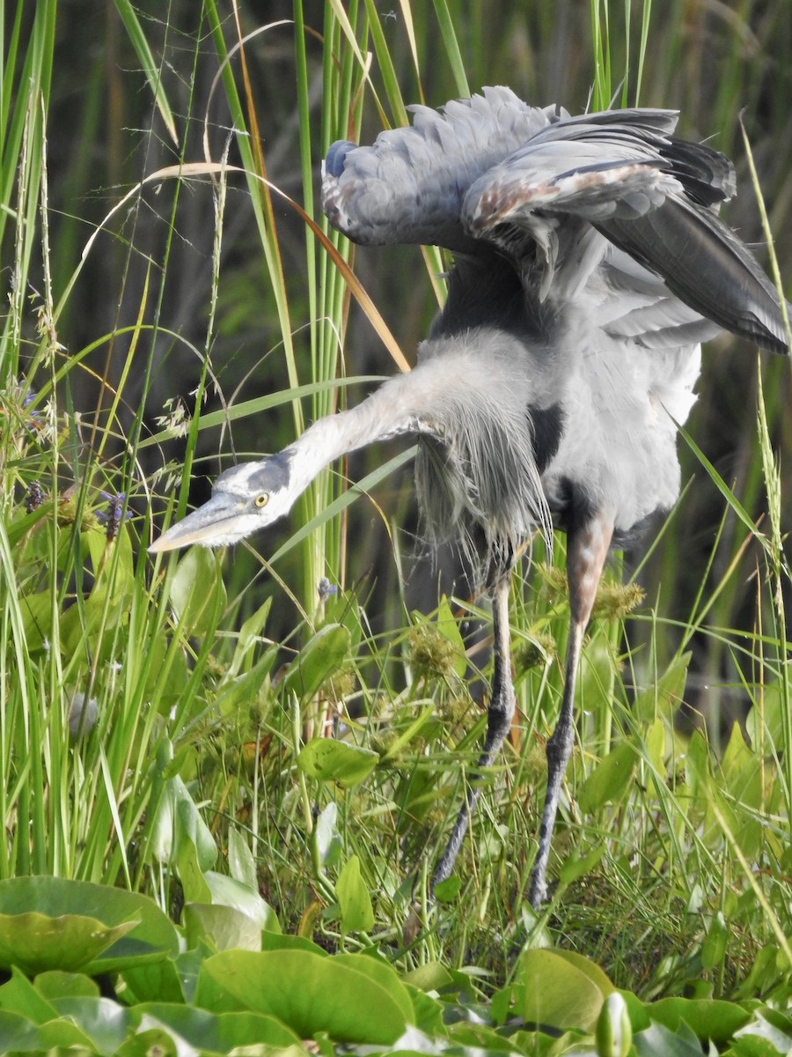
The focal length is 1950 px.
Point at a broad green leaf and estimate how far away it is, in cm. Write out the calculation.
Position in the image: (301, 994)
Edge pixels: (201, 971), (405, 1020)
Span in the image = √((405 − 201)² + (1020 − 971)²) = 210 px
True span ≈ 20.0 cm
Depth = focal length × true span / span in the image = 1950 × 20.0 / 210 = 185.7 cm
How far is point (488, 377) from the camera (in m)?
2.759
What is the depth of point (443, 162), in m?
2.692
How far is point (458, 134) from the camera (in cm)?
273.8
